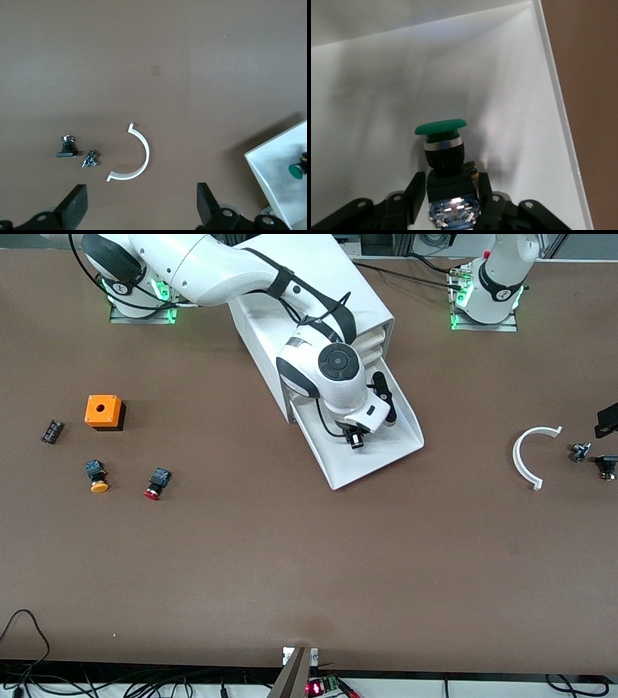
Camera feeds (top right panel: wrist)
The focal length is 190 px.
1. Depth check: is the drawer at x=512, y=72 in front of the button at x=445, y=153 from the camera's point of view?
nope
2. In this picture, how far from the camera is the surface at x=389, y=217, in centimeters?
~9.4 centimeters
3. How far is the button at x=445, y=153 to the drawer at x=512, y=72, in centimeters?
~8.8 centimeters
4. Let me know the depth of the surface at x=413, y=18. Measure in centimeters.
~14.7 centimeters
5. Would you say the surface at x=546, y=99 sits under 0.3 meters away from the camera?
yep
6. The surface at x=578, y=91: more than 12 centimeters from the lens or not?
yep
